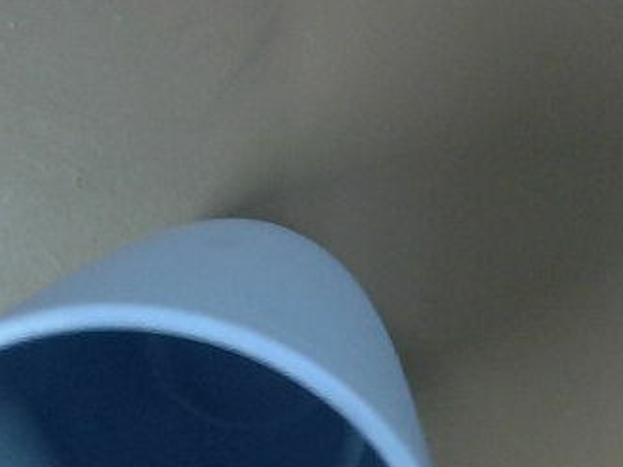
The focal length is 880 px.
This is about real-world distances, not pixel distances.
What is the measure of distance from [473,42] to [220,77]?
0.182 feet

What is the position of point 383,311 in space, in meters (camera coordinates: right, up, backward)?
(0.017, -0.018, -0.203)

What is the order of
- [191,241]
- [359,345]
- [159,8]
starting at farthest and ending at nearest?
[159,8] → [191,241] → [359,345]

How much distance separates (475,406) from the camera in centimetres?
20.7

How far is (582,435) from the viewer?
20.7 centimetres

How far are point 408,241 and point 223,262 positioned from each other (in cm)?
7.4

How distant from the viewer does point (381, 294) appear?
0.202m

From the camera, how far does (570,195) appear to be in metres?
0.194

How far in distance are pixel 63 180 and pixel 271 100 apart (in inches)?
2.00

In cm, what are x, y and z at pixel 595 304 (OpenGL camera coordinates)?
(6.5, -1.6, -19.9)

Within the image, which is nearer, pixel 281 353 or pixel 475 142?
pixel 281 353

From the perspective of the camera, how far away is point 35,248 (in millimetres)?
206

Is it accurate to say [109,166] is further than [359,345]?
Yes

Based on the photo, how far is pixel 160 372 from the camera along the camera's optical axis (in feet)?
0.684

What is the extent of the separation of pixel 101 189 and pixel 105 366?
4.0 centimetres

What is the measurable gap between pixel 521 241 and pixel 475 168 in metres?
0.020

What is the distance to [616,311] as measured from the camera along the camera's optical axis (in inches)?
7.85

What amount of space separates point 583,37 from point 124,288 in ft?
0.399

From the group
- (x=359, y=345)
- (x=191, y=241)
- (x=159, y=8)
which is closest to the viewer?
(x=359, y=345)

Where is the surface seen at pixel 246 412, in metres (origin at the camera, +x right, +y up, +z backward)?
(-0.015, -0.043, -0.210)

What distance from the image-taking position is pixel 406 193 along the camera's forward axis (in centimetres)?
19.7

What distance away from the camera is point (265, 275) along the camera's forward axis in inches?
5.17
